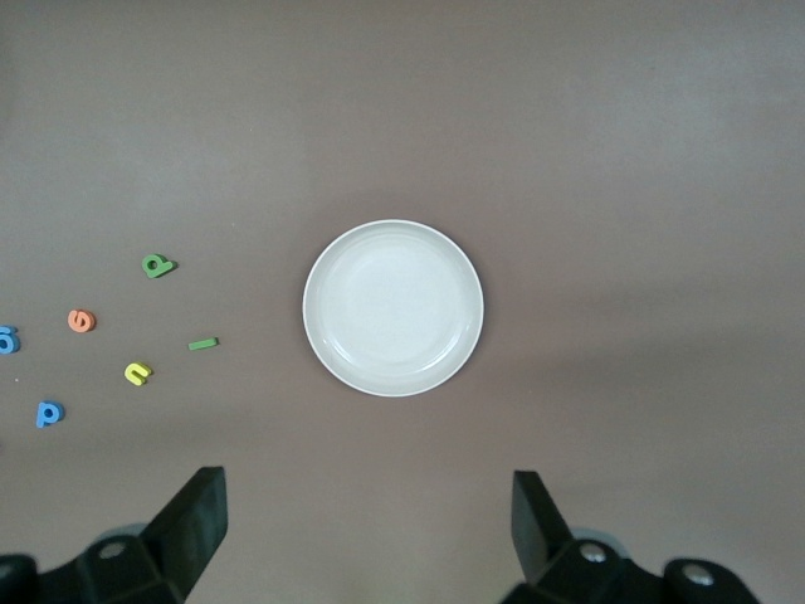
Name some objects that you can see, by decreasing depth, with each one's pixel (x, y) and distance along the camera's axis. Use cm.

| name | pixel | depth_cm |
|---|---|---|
| blue plastic letter | [49, 413] | 58.5 |
| blue plastic letter | [9, 341] | 55.9 |
| white plate | [391, 307] | 55.4 |

